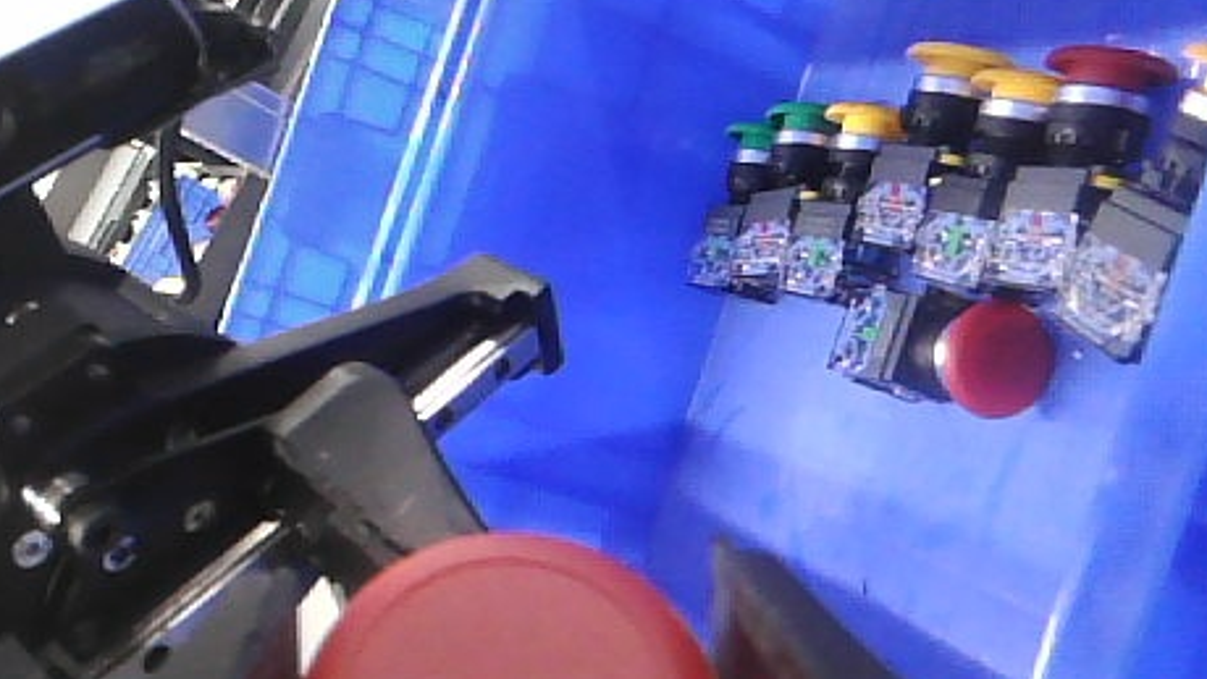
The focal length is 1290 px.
Input: Can I get the width of the red cap at (993,349)? In mm, please. Tell me briefly.
Output: Measured across, the red cap at (993,349) comes to 36 millimetres.
